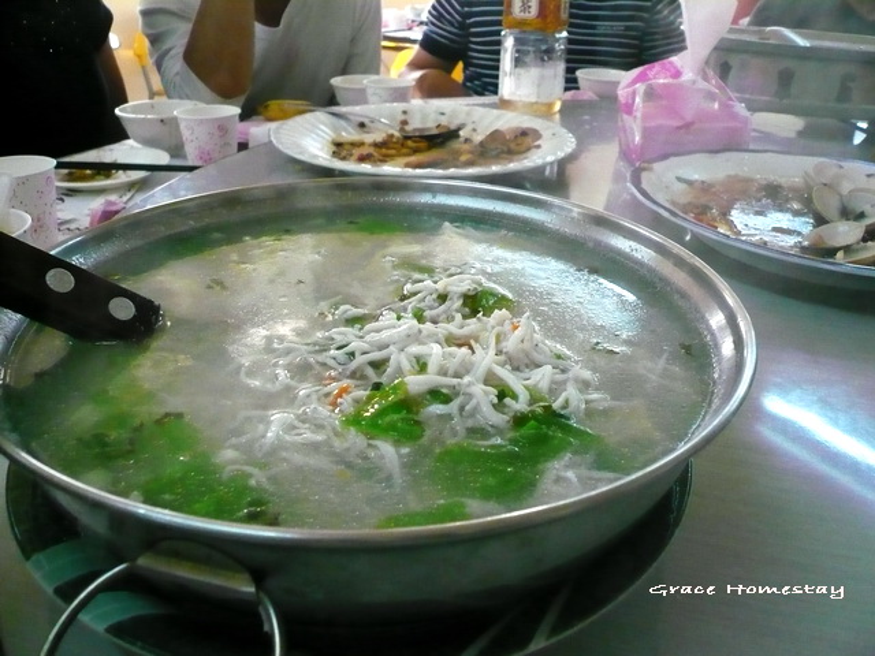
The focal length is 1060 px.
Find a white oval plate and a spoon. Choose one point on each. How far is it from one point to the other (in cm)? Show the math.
White oval plate: at (424, 114), depth ≈ 108.4 cm
Spoon: at (393, 127), depth ≈ 107.2 cm
Gap in the image plane ≈ 3.6 cm
Depth gap = 108.4 - 107.2 = 1.2 cm
Total distance = √(gap in the image plane² + depth gap²) = √(3.6² + 1.2²) = 3.8 cm
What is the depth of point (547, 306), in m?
0.710
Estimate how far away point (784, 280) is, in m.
0.784
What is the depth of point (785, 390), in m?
0.686
